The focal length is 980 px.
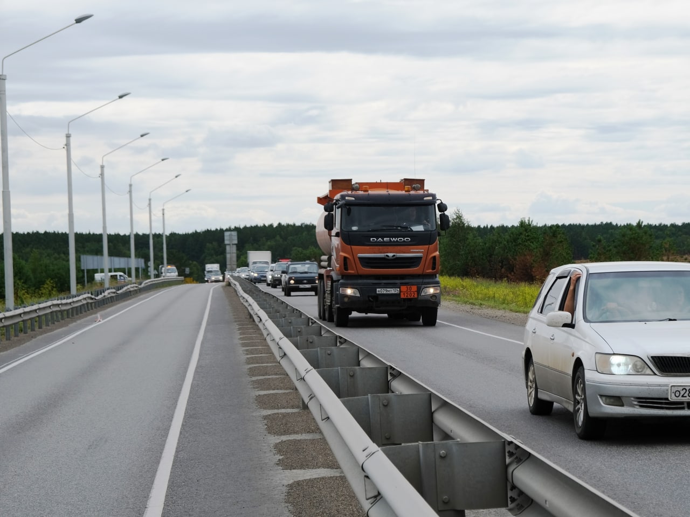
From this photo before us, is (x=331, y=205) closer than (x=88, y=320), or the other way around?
(x=331, y=205)

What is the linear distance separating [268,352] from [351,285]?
564 cm

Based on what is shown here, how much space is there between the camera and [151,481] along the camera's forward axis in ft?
24.5

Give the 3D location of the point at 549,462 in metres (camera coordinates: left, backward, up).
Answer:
(-0.92, -4.43, -0.92)

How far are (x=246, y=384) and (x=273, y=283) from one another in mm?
54503

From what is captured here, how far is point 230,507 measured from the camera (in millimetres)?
6629

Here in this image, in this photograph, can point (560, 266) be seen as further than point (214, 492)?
Yes

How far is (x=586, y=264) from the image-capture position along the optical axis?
977 centimetres

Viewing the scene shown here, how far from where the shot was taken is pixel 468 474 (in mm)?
4863

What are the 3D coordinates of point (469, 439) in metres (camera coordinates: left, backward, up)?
(-0.71, -5.62, -1.04)

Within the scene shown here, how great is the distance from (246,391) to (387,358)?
448cm

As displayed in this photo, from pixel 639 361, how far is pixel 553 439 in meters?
1.16

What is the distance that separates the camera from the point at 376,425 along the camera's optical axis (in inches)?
263

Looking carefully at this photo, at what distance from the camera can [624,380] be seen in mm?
8188

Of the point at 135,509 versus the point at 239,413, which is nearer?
the point at 135,509

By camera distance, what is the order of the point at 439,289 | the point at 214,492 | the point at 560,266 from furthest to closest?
the point at 439,289, the point at 560,266, the point at 214,492

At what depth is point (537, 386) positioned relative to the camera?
10102 millimetres

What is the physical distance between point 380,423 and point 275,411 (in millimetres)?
4620

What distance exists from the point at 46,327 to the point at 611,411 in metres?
24.4

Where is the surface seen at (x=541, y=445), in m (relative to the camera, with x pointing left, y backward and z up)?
(-1.72, -8.57, -1.63)

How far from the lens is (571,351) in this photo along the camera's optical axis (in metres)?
8.91

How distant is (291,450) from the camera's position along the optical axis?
28.5 ft

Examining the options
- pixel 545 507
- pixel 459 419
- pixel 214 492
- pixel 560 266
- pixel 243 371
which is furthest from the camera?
pixel 243 371
